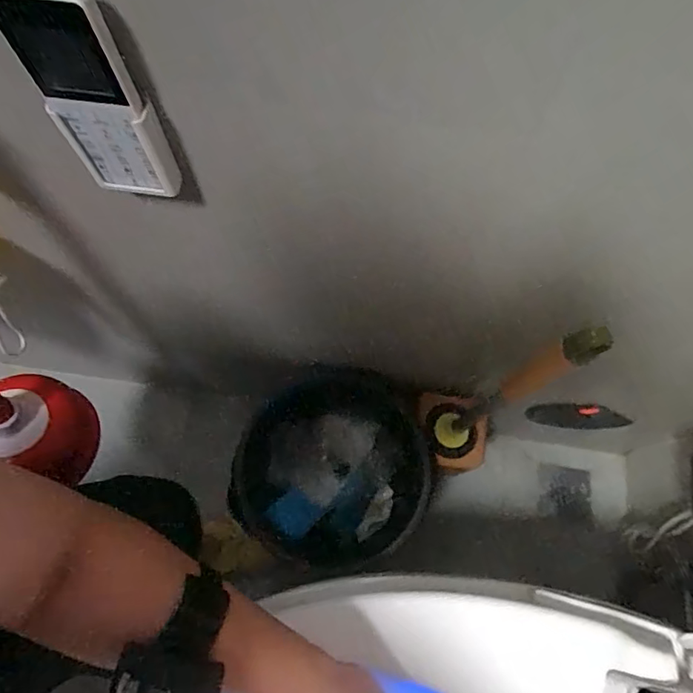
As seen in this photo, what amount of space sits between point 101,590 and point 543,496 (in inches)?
32.03

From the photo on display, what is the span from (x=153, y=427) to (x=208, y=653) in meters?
0.744

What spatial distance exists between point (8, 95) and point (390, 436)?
2.068 ft

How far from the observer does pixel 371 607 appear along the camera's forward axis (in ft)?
1.745

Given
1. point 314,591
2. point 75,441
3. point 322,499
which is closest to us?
point 314,591

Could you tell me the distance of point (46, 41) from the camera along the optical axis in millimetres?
261

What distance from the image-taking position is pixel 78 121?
314 millimetres

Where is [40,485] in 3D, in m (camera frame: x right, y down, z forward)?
(-0.215, 0.097, 0.367)

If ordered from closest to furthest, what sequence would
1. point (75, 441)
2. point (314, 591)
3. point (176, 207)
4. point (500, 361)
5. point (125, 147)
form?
1. point (125, 147)
2. point (176, 207)
3. point (314, 591)
4. point (75, 441)
5. point (500, 361)

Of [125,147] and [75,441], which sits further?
[75,441]

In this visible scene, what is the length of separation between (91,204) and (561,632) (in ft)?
1.875

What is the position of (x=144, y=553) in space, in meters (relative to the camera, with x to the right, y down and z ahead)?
(-0.153, 0.157, 0.401)

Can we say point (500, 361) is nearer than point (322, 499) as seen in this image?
Yes

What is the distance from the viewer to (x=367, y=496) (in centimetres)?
81.9

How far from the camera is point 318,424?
808 millimetres

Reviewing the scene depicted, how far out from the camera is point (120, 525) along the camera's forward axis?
15.88 inches

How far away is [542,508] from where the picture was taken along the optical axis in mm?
979

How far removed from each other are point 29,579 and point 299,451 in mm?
487

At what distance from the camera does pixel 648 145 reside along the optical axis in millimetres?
454

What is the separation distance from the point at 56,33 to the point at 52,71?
0.028 m

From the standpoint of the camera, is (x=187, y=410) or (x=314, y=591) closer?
(x=314, y=591)

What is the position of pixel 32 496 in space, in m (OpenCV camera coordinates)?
(-0.215, 0.102, 0.357)

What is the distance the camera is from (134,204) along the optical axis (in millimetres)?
446
